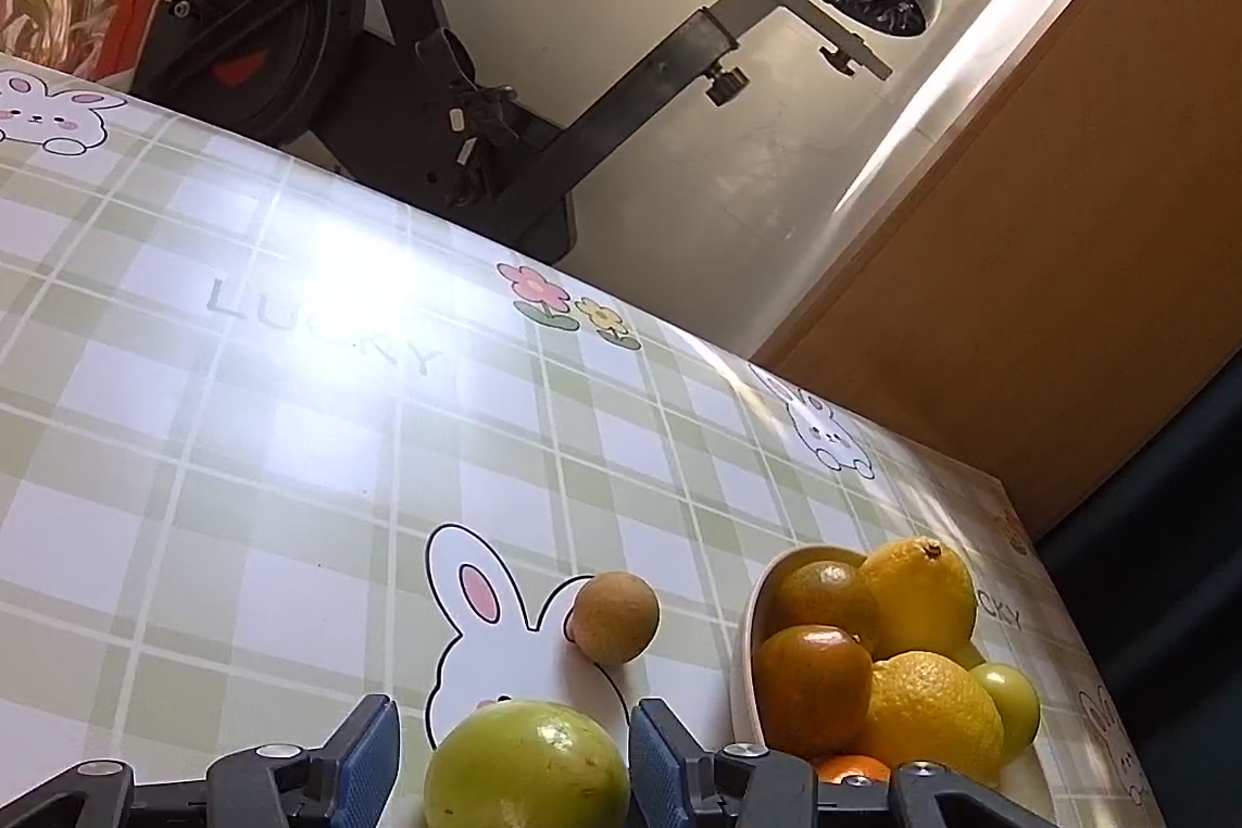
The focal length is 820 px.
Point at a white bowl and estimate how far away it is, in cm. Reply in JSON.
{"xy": [745, 659], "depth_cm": 23.6}
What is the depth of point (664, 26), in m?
1.03
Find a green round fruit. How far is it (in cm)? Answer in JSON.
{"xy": [526, 794], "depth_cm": 14.5}
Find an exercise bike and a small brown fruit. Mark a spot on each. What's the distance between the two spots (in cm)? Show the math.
Exercise bike: pixel (353, 5), depth: about 86.5 cm
Small brown fruit: pixel (613, 618), depth: about 23.2 cm
Gap in the image plane: about 71.7 cm
Depth gap = 86.5 - 23.2 = 63.3 cm
Straight-line distance = sqrt(gap in the image plane^2 + depth gap^2) = sqrt(71.7^2 + 63.3^2) = 95.6 cm
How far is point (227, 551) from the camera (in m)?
0.20
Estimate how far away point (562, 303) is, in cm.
38.4
